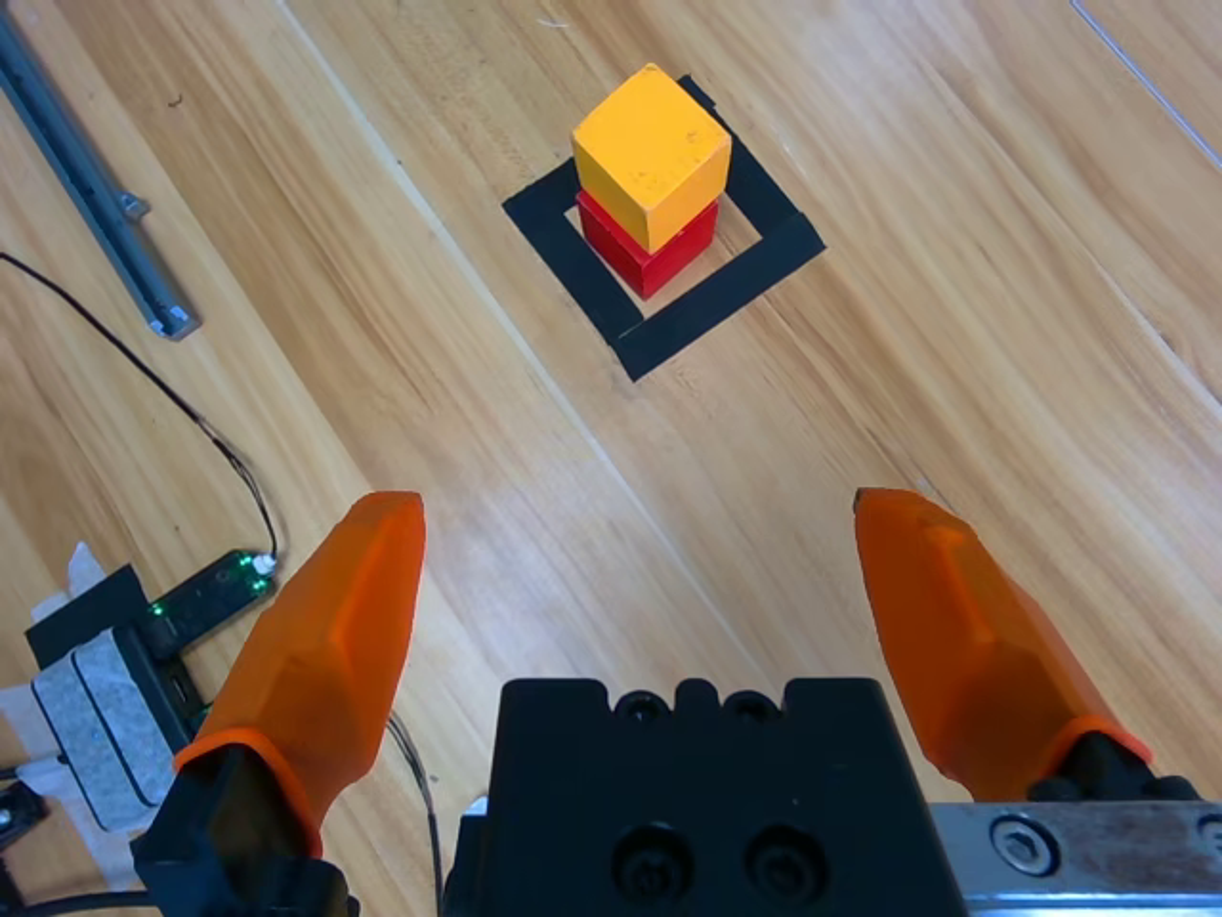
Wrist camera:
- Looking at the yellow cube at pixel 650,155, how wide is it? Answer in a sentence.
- That'd be about 2.0 inches.
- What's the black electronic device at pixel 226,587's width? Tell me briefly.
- Looks like 0.9 inches.
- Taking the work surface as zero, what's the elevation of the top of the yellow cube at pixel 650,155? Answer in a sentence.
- Its top is 3.1 inches up.
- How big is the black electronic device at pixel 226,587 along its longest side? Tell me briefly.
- Looks like 2.2 inches.
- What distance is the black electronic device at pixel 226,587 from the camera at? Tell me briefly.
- About 12.2 inches.
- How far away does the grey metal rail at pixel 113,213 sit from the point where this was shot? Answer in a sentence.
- It's about 13.1 inches away.
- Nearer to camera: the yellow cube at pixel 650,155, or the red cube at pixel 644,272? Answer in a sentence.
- Pretty sure it's the yellow cube.
